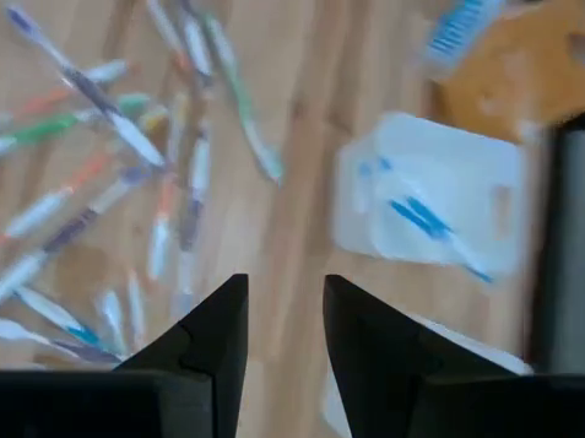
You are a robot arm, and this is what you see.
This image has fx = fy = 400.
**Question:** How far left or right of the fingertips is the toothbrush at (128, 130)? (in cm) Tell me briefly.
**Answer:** 11.7 cm to the left.

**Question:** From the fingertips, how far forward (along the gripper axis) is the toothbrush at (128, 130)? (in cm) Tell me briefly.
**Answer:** Estimated 25.8 cm.

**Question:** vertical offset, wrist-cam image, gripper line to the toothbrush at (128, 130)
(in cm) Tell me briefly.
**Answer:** Shift 0.9 cm up to line up.

